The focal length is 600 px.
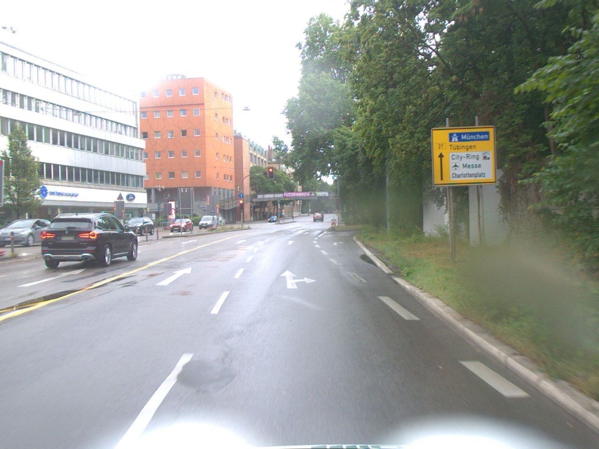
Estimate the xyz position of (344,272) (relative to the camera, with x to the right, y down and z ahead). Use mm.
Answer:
(1320, 1340, 17691)

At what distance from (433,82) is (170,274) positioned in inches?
426

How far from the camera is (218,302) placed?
11050 mm

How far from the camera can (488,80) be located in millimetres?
19552

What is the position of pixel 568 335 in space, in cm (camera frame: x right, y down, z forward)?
(277, 109, 612)

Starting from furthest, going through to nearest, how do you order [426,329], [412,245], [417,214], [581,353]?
[417,214] → [412,245] → [426,329] → [581,353]

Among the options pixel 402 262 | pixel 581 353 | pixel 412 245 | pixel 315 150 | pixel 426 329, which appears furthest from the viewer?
pixel 315 150

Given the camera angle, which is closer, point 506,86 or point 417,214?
point 506,86

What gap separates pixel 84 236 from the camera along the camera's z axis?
59.3 ft

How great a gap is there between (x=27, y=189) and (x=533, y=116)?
45.3m

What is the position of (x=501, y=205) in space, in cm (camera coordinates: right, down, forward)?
(746, -68, 2204)

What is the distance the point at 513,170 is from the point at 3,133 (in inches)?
2072

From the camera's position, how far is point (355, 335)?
8292 millimetres

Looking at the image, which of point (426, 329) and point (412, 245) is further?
point (412, 245)

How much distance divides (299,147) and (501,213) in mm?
57495

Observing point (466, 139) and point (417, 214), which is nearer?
point (466, 139)

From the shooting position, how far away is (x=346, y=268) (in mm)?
19410

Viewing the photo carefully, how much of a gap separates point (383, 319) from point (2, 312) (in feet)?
20.3

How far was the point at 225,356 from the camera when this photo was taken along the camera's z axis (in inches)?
272

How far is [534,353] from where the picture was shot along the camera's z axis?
6.47 metres

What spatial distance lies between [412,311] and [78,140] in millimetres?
64281

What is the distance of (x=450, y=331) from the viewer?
8600mm

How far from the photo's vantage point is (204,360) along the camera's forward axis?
6.67 meters
